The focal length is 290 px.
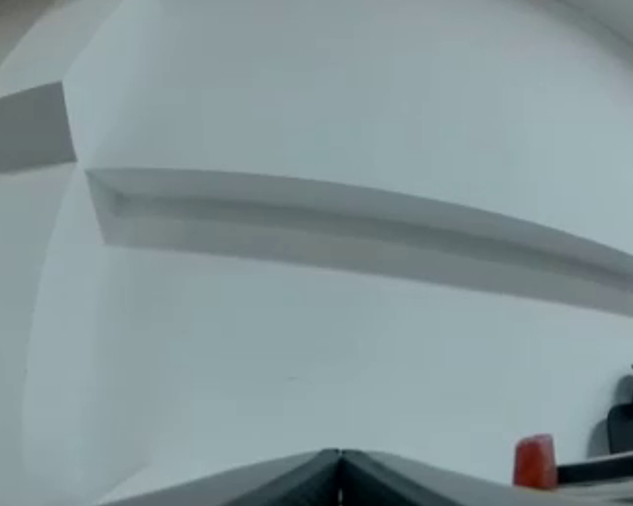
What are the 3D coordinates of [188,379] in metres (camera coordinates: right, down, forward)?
(-0.314, 0.295, 0.641)

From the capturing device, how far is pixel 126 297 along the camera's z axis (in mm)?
702

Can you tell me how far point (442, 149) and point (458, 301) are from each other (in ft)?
1.273

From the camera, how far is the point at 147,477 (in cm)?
50.8

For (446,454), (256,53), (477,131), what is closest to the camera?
(446,454)

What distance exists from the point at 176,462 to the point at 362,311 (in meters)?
0.595

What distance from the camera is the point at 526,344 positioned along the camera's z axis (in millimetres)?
672

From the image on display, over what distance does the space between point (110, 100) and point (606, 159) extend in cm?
149.5

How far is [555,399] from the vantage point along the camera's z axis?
0.621 meters

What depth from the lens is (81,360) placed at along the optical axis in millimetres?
627

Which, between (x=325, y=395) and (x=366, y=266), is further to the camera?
(x=366, y=266)

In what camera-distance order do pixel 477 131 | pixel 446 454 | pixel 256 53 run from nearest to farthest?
pixel 446 454, pixel 477 131, pixel 256 53

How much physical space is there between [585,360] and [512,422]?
13.28 inches

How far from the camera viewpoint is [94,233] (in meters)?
0.704

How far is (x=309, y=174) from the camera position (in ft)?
2.094

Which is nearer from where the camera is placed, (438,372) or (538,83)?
(438,372)

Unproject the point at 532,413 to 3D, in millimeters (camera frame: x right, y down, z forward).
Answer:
(599, 428, 610)

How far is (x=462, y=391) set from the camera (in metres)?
0.634

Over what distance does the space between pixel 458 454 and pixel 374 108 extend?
0.901 m

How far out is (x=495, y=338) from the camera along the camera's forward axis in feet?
2.221

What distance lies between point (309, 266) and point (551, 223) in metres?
0.630

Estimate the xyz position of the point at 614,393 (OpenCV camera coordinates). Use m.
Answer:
(0.986, 0.426, 0.618)
